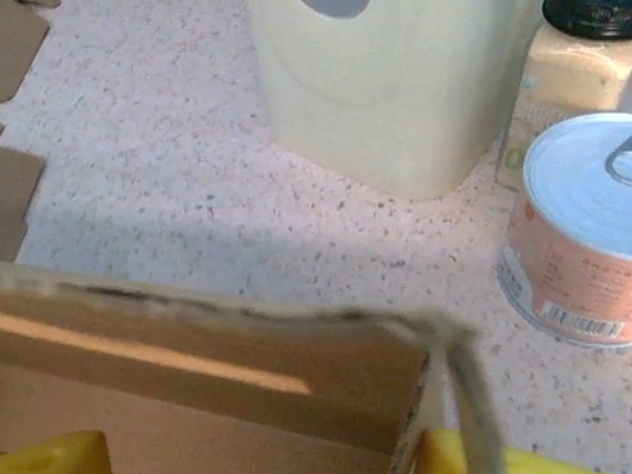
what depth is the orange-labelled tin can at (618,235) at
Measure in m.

0.223 metres

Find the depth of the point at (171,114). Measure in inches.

14.8 inches

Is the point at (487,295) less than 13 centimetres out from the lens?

no

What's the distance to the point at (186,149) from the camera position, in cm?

35.4 centimetres

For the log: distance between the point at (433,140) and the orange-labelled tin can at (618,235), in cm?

9.3 centimetres

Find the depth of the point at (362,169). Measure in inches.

12.5 inches

